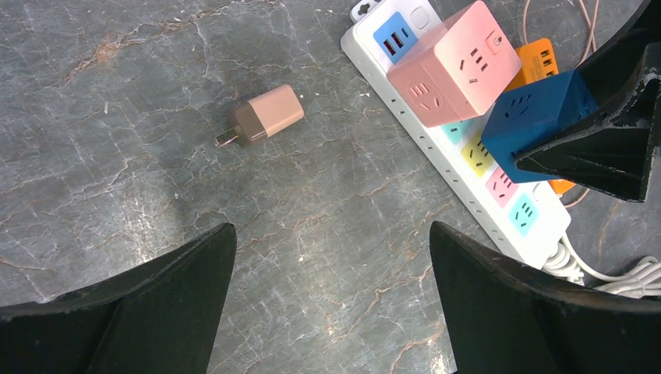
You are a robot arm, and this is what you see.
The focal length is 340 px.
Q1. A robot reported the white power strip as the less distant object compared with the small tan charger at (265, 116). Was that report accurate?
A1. no

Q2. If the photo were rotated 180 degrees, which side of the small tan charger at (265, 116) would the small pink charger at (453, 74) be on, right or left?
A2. left

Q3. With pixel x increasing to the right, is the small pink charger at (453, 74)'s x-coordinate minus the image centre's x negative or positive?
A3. positive

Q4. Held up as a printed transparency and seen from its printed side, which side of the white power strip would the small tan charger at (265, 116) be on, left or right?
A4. left

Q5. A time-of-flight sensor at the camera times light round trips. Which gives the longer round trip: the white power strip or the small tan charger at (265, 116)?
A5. the white power strip

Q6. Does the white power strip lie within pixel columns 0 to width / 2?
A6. no

